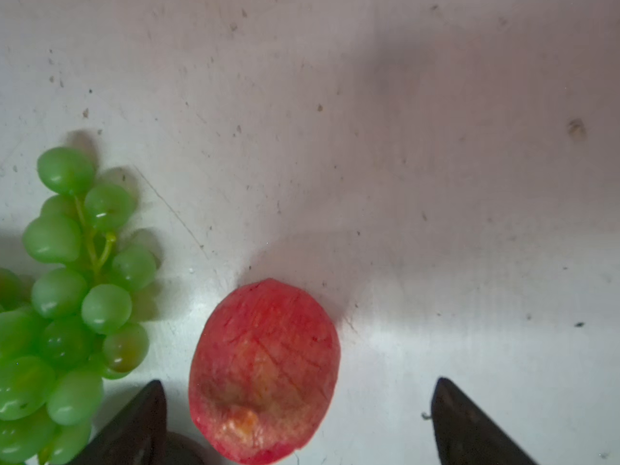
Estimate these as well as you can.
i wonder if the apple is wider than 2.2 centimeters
yes
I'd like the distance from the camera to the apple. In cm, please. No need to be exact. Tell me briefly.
Maybe 10 centimeters.
